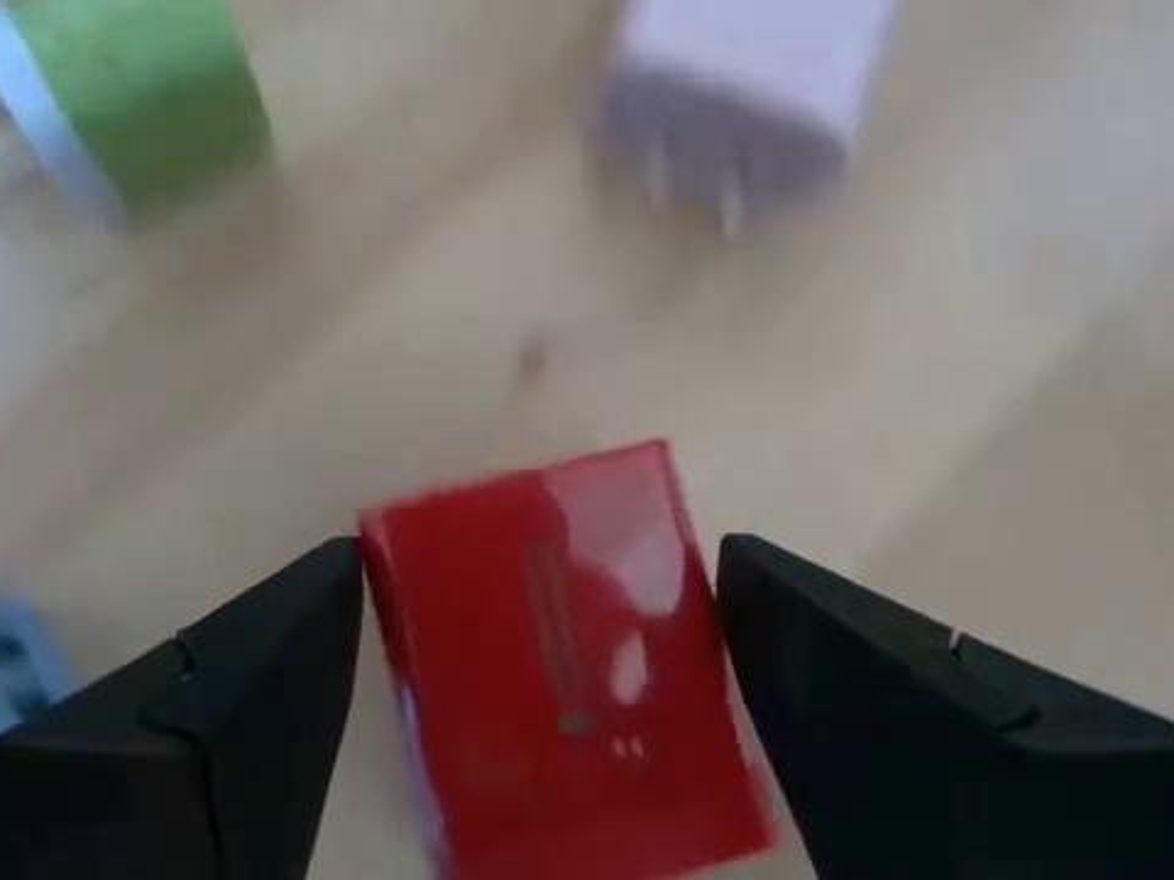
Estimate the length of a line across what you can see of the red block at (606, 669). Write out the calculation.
Physical size ≈ 4.0 cm
Endpoints: (405, 720), (721, 641)
Size in pixels = √((721 - 405)² + (720 - 641)²) = 326 px
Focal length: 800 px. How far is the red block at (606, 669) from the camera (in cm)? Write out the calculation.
Depth = focal length · physical size / size in pixels = 800 · 4.0 / 326 = 9.8 cm
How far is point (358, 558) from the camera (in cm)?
10.1
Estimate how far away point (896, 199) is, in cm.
14.5
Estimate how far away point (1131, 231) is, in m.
0.146
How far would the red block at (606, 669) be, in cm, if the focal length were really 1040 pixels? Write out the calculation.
Depth = focal length · physical size / size in pixels = 1040 · 4.0 / 326 = 12.8 cm
